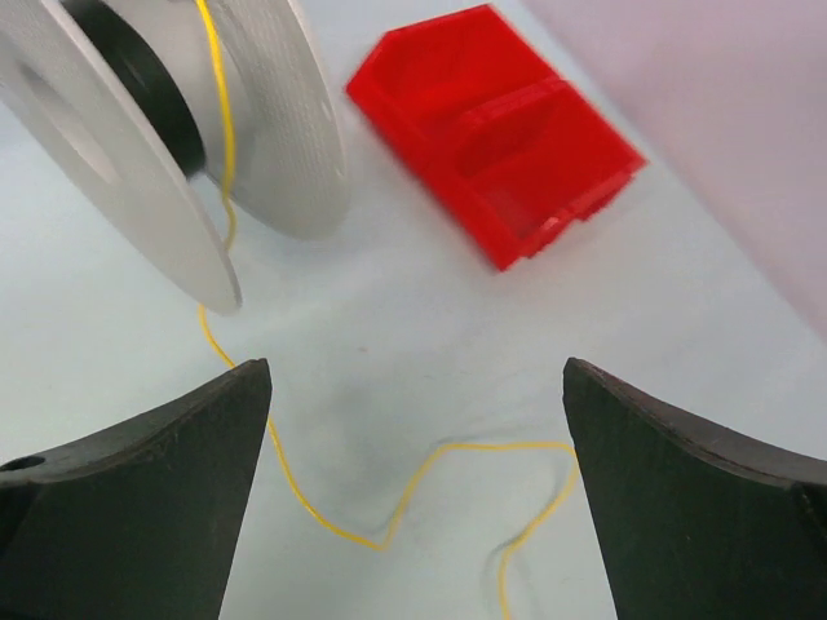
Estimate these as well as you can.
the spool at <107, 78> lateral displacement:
8.6 centimeters to the left
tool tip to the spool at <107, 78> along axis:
5.9 centimeters
